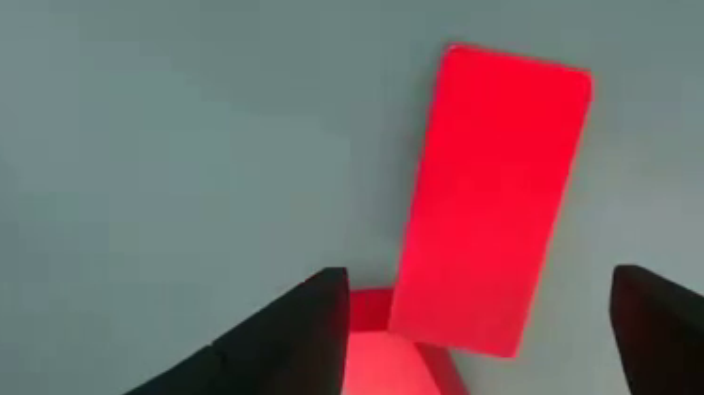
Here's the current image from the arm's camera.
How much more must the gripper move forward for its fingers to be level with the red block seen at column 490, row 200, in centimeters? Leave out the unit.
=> 1.7
